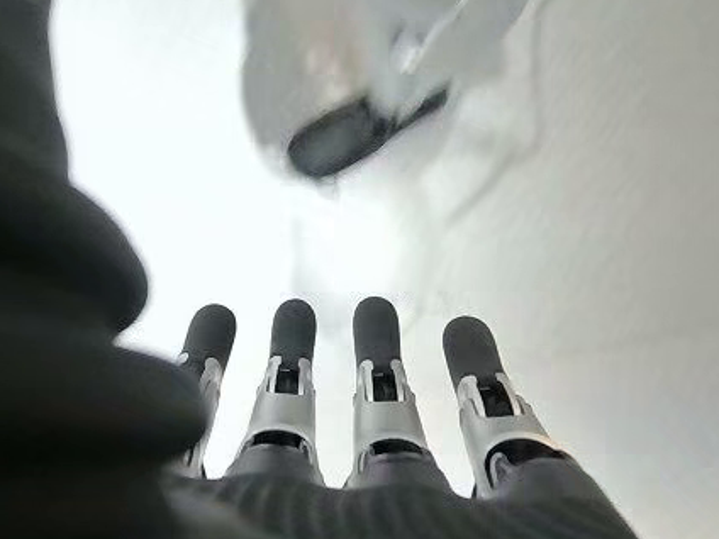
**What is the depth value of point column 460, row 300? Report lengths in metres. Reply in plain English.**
Approximately 0.593 meters.

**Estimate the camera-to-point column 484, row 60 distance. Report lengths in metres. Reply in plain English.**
It's roughly 0.563 meters from the lens.

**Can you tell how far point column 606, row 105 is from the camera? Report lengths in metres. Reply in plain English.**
I'd say 0.571 meters.

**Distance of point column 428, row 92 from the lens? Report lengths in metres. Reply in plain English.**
About 0.565 meters from the camera.

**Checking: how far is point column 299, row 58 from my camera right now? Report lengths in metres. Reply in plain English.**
Close to 0.556 meters.

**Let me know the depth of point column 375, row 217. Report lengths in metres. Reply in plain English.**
0.578 meters.

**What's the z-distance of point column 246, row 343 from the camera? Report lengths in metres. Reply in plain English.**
It's 0.593 meters away.

